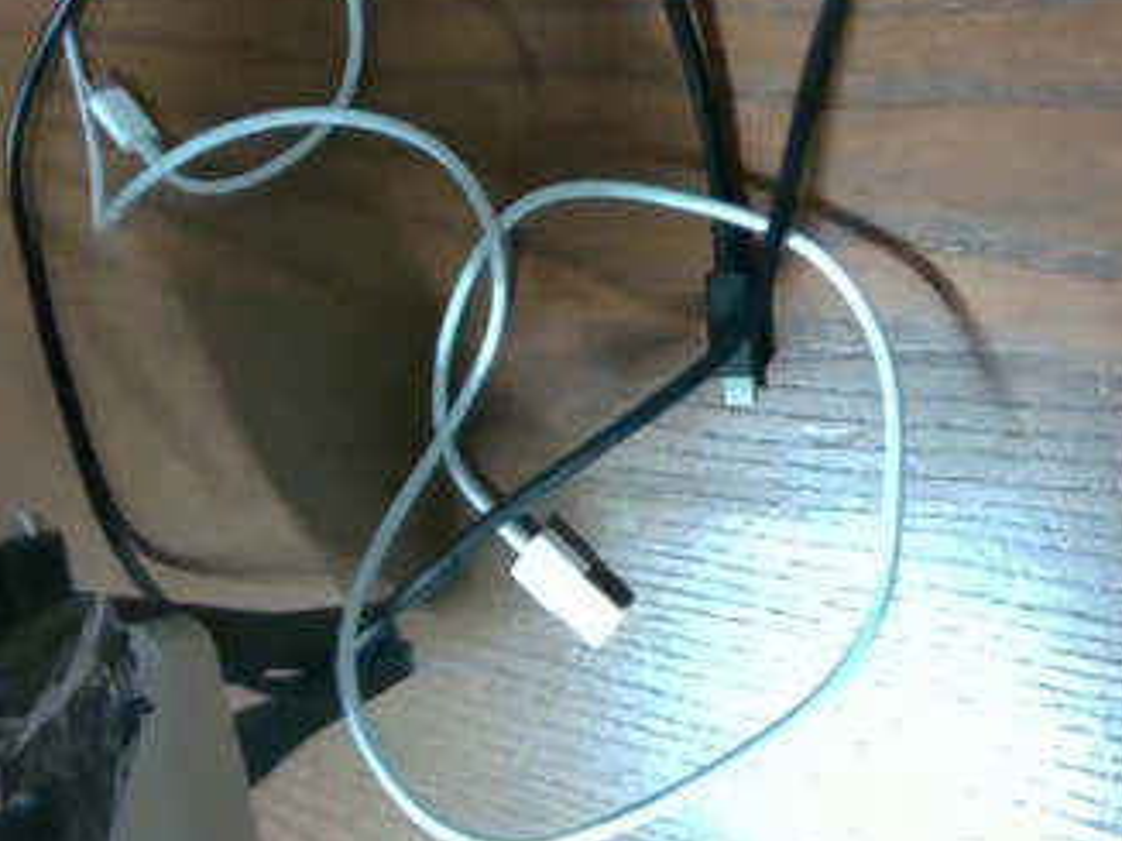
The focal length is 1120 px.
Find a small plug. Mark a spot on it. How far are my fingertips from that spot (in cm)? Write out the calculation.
Where the fingertips would meet: pixel (642, 695), depth ≈ 9.5 cm
Small plug: pixel (561, 571), depth ≈ 25.0 cm
Forward = object depth - fingertip depth = 25.0 - 9.5 = 15.5 cm
Right of the fingertips ≈ -1.9 cm
Down from the fingertips ≈ 2.9 cm
Total distance = √(forward² + right² + down²) = √(15.5² + (-1.9)² + 2.9²) = 15.9 cm
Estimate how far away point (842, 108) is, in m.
0.211
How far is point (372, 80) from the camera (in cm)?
25.8
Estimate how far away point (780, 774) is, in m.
0.238
